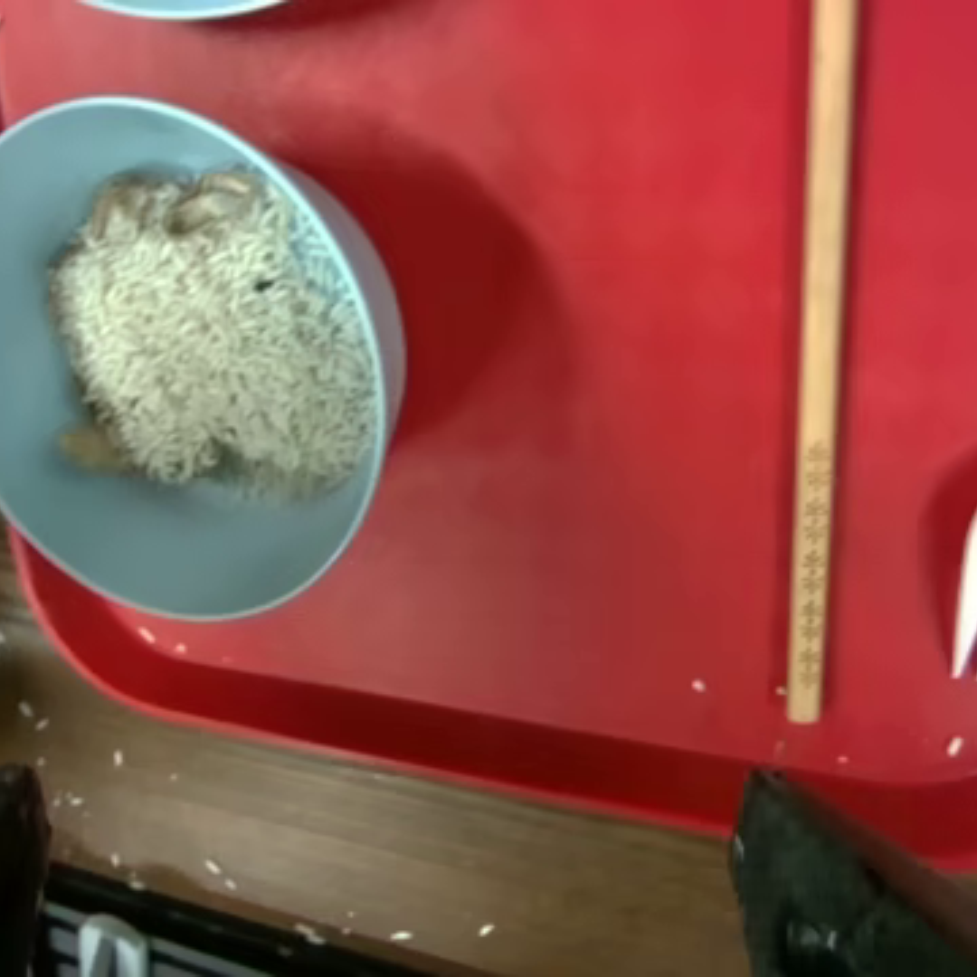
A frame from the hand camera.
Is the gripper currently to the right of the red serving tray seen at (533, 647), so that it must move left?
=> No.
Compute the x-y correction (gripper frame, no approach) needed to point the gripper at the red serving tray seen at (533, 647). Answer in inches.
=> right: 1.5, down: 2.7
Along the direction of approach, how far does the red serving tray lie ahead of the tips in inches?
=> 5.2
